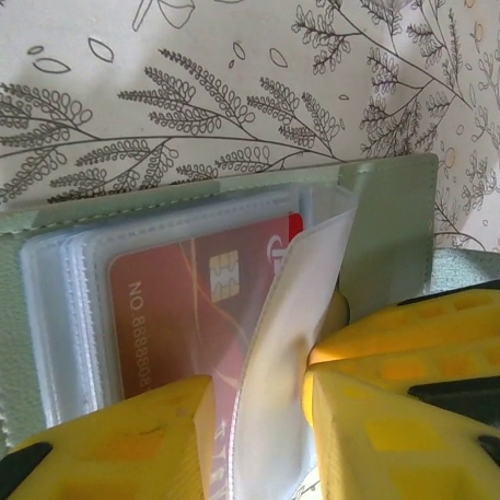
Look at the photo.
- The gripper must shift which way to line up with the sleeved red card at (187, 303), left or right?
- left
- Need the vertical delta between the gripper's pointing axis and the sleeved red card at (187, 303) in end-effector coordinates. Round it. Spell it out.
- up two centimetres
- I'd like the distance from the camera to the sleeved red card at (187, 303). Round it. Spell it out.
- nine centimetres
